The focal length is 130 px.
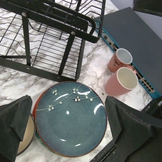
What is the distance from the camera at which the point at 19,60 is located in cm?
44.9

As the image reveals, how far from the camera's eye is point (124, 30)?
2.138ft

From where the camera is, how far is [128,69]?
46.2 centimetres

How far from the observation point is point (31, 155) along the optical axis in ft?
1.135

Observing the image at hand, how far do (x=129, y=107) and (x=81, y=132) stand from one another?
0.302 metres

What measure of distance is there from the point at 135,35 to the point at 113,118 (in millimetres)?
642

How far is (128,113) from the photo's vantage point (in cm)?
9.4

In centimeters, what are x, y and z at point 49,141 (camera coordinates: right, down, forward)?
(-8.0, 15.5, 33.1)

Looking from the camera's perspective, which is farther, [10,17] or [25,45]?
[10,17]

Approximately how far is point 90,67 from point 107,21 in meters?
0.257

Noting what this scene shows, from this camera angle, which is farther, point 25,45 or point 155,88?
point 155,88

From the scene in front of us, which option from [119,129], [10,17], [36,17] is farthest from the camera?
[10,17]

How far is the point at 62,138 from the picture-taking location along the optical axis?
35.3 centimetres

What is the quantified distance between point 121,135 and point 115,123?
0.54 inches

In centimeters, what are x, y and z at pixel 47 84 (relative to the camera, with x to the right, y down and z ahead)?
(-11.6, 1.2, 44.7)

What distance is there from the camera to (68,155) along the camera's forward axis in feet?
1.082

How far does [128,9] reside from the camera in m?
0.742

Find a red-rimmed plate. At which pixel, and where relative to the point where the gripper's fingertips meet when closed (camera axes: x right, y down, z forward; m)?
(35, 107), offset (-0.112, 0.051, 0.208)
